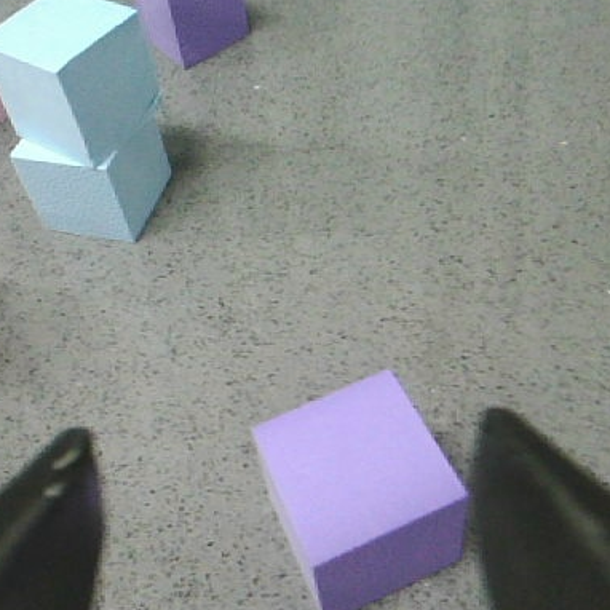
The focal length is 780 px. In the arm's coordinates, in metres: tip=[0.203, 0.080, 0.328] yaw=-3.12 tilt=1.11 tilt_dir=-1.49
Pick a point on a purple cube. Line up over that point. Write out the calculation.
Purple cube: pixel (371, 500)
Spot straight below the gripper: below the image
Error right in the image ≈ 0.008 m
Error up in the image ≈ 0.072 m
Image right, in the arm's axes = (cos(yaw), sin(yaw)) = (cos(-3.12), sin(-3.12)) = (-1.000, -0.022)
Image up, in the arm's axes = (-sin(yaw), cos(yaw)) = (0.022, -1.000)
Move = error right × image right + error up × image up = 0.008 × (-1.000, -0.022) + 0.072 × (0.022, -1.000) = (-0.006, -0.072) m
Goal = tip + move = (0.203, 0.080) + (-0.006, -0.072) = (0.197, 0.008) m
Length of the move = √((-0.006)² + (-0.072)²) = 0.072 m
Lined up before the move (within 0.02 m)? 0.072 ≥ 0.02, so no
